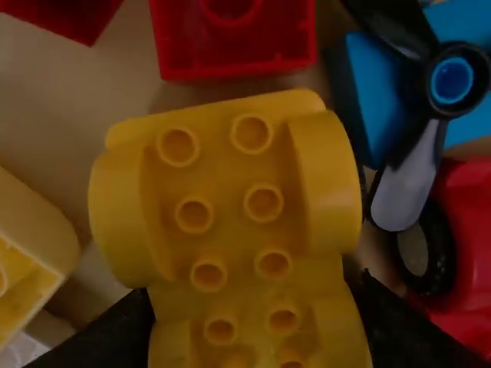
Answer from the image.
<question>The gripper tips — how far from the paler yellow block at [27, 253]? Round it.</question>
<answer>6 centimetres</answer>
